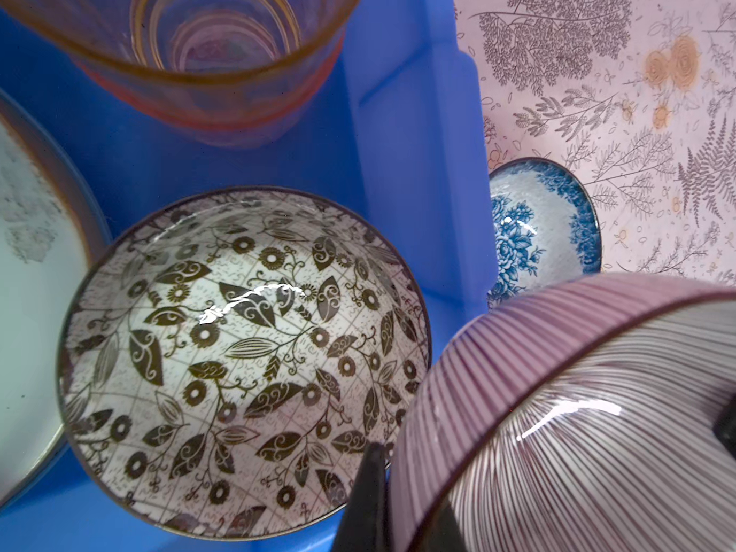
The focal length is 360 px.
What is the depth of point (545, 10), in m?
0.268
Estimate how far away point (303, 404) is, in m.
0.169
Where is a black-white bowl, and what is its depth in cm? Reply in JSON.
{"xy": [245, 358], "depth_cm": 16.5}
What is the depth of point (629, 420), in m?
0.121
